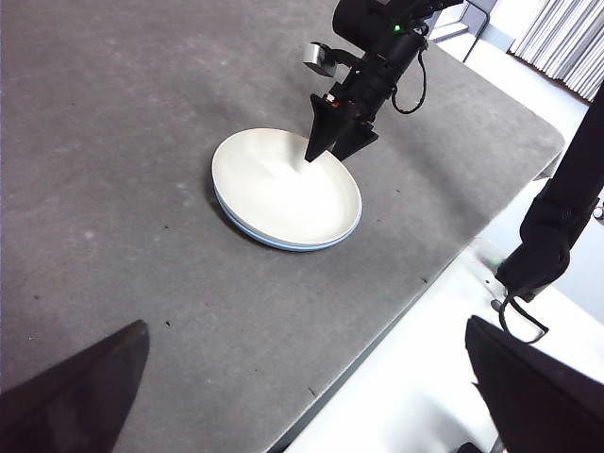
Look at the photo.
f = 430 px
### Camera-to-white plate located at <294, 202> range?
The white plate located at <294, 202> appears at a camera distance of 0.571 m.

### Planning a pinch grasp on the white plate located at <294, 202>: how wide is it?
The estimated width of the white plate located at <294, 202> is 0.203 m.

